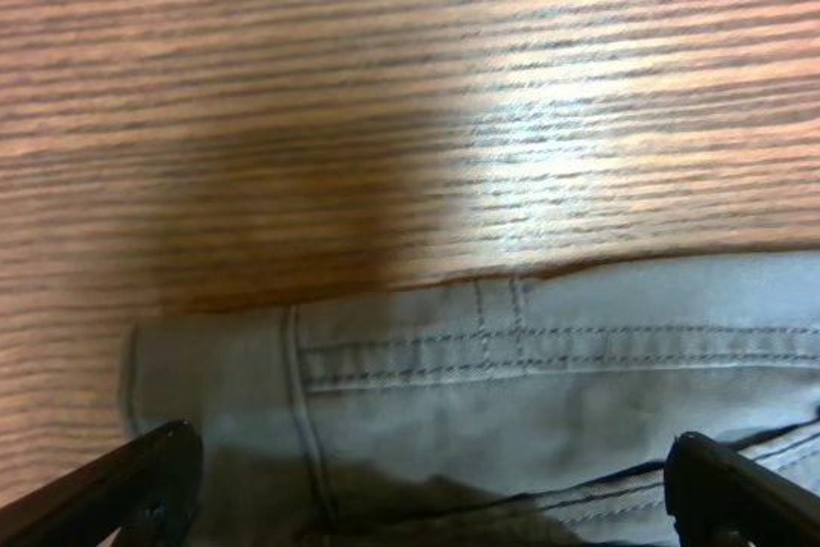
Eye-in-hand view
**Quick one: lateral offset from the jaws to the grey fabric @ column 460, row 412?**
0.7 centimeters to the right

